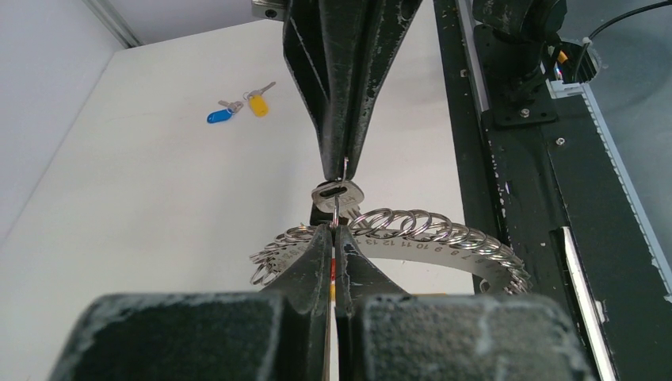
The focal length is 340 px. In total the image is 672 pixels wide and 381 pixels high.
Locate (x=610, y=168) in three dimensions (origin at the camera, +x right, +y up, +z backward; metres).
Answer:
(0.290, 0.026, -0.360)

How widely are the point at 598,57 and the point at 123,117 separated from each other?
775 millimetres

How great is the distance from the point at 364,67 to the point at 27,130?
717 millimetres

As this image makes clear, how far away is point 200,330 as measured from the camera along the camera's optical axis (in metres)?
0.03

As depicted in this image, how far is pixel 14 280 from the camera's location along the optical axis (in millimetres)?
500

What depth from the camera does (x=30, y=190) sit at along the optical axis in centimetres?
59.2

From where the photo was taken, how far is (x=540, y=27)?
35.5 centimetres

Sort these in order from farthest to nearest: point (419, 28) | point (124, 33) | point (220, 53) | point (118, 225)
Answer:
point (124, 33) → point (220, 53) → point (419, 28) → point (118, 225)

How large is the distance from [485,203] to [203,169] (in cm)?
40.0

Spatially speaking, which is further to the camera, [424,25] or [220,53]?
[220,53]

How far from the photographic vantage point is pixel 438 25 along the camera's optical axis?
0.56 meters

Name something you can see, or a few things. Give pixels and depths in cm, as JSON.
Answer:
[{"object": "yellow key", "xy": [257, 105], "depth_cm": 55.9}, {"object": "small silver key", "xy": [337, 192], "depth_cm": 16.6}, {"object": "blue key", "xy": [216, 116], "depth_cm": 57.3}]

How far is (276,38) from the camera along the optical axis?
650 millimetres

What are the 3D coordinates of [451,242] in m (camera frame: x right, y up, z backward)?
(0.052, -0.023, -0.157)

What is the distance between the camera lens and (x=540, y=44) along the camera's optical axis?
1.308ft

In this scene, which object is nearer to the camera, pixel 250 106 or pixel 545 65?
pixel 545 65

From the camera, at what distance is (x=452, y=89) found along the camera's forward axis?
19.44 inches

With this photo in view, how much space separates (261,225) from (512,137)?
1.084ft
